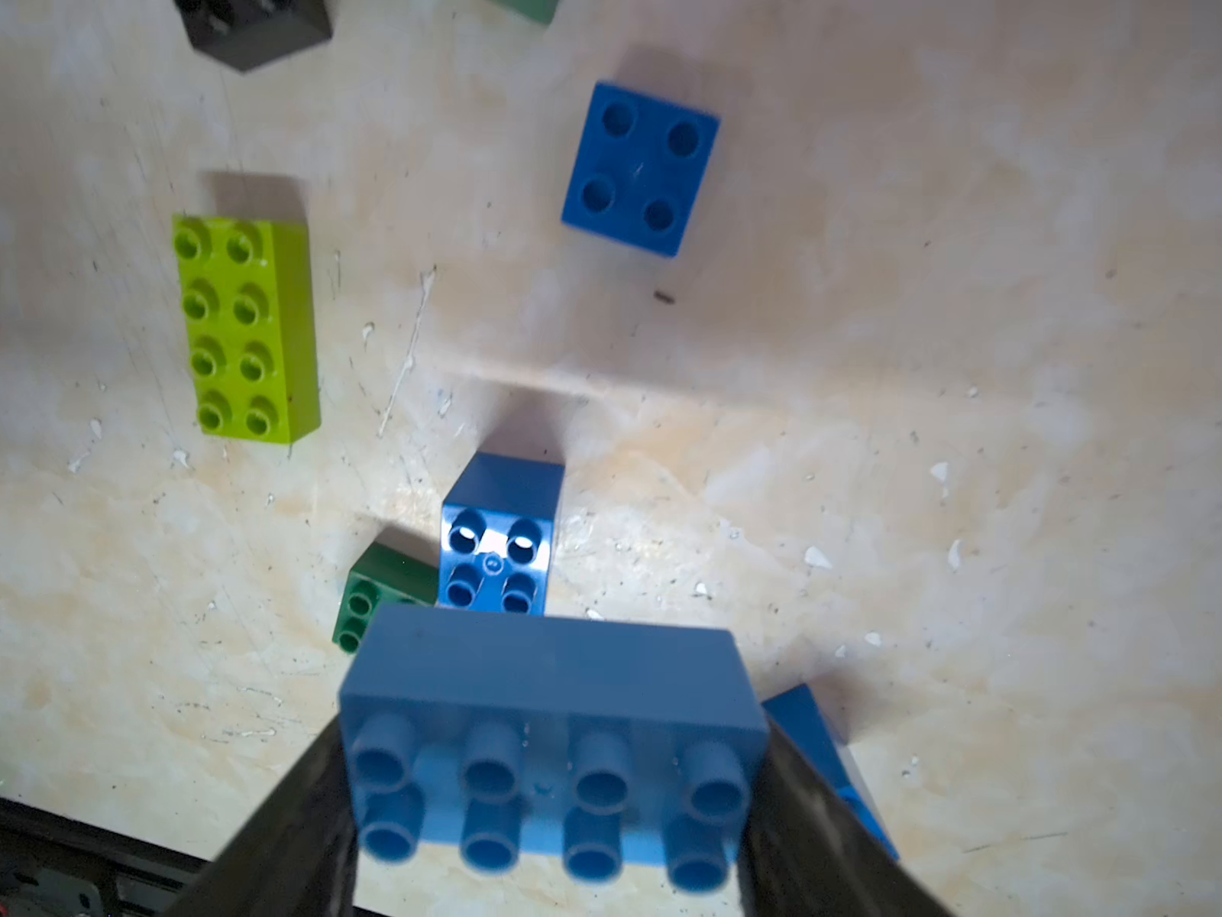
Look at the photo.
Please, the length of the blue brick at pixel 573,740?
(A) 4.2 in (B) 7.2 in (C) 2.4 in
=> (C) 2.4 in
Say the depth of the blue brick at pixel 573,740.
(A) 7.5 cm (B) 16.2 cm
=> (A) 7.5 cm
